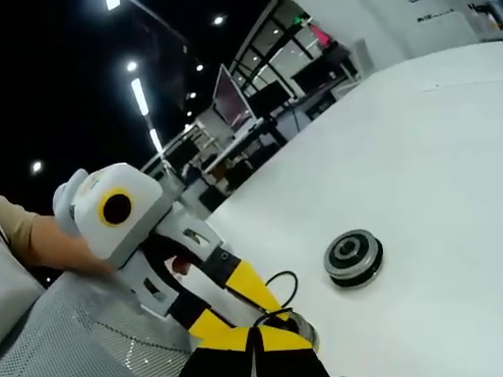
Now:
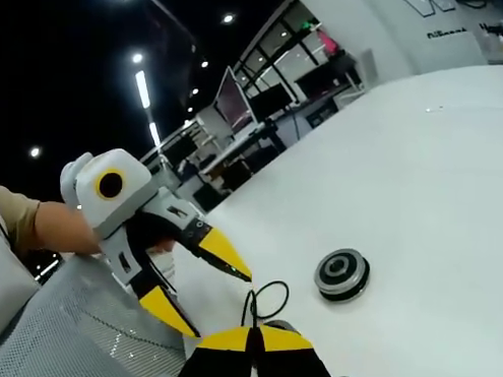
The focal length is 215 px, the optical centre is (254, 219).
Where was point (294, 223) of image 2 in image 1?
[299, 212]
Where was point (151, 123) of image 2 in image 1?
[152, 130]
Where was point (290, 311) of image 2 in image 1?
[299, 301]
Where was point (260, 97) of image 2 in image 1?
[258, 95]
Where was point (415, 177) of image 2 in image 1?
[418, 155]
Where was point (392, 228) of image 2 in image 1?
[400, 206]
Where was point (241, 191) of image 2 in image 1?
[244, 187]
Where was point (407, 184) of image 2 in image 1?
[411, 162]
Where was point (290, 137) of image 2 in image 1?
[290, 131]
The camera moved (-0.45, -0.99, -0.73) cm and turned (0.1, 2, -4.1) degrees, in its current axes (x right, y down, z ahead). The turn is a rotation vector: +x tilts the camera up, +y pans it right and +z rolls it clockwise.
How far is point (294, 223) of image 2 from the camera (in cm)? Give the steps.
Same point in image 1: (299, 212)
Lens distortion: small
With the camera's turn undone = (299, 212) rotated by (-0.1, -2, 4.1) degrees = (292, 215)
Shift in y = 215 - 223 = -8 px, too small to triangulate
Depth ≈ 28.6 cm
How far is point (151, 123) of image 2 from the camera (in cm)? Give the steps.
Same point in image 1: (152, 130)
Lens distortion: too large to triangulate
Depth ≈ 340.3 cm
